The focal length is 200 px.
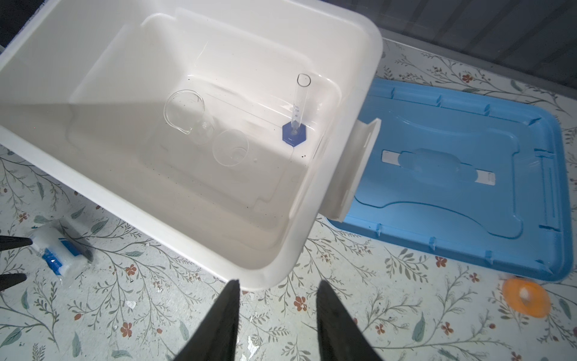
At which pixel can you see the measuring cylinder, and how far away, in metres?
[294,121], 0.290 metres

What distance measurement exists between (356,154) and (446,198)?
0.226 metres

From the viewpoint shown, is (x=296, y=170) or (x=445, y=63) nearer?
(x=296, y=170)

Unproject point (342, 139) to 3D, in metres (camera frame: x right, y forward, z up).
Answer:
(0.049, 0.155, 0.026)

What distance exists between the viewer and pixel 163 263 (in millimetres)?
308

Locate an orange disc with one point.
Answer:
(524, 297)

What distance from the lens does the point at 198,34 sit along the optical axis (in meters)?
0.286

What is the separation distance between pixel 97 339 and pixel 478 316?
527 millimetres

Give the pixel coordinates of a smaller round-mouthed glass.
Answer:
(231, 146)

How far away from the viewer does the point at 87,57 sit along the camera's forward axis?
0.244 metres

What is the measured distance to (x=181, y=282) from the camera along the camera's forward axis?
0.983 ft

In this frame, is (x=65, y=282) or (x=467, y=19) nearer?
(x=65, y=282)

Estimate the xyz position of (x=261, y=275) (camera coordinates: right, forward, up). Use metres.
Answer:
(-0.011, 0.137, -0.063)

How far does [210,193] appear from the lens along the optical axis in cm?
32.5

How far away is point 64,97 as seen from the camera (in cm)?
23.7

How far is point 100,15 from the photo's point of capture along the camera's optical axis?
0.240 meters

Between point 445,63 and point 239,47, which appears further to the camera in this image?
point 445,63

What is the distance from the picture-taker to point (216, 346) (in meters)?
0.061

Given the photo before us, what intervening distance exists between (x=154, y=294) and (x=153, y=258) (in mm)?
47

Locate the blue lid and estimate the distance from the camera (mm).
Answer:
(452,174), 309 mm

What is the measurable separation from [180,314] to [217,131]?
26.8cm

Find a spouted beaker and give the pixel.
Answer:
(185, 111)
